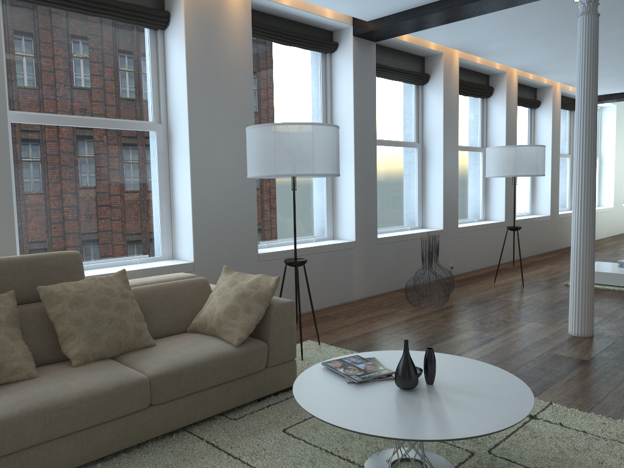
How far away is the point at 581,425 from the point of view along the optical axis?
2.81 meters

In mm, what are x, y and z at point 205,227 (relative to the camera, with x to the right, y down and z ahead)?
(-908, -54, 4591)

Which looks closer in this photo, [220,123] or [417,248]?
[220,123]

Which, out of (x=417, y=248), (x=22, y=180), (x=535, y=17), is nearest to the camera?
(x=22, y=180)

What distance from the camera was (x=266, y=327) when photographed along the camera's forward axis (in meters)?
3.25

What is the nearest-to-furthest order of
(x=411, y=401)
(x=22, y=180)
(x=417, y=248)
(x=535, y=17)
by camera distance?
(x=411, y=401) < (x=22, y=180) < (x=535, y=17) < (x=417, y=248)

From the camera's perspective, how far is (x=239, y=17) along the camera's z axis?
15.6 feet

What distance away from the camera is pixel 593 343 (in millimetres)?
4299

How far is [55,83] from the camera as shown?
4030 millimetres

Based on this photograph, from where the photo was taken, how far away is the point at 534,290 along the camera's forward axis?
645 centimetres

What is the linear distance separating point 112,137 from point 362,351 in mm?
2610

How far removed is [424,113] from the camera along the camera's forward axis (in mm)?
7368

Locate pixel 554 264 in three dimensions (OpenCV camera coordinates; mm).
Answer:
(3798, 473, 8473)

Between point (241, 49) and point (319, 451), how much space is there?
11.5ft

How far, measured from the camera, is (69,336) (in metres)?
2.81

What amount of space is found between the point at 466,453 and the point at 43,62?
3.81 m

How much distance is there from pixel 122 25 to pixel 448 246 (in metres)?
4.93

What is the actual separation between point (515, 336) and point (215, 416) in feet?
8.97

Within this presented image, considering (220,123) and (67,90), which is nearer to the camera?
(67,90)

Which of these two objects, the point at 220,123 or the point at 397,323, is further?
the point at 397,323

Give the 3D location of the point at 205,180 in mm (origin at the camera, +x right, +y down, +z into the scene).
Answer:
(-899, -451, 4571)

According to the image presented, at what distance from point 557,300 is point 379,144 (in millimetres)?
2736

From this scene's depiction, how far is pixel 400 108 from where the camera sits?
23.3 ft
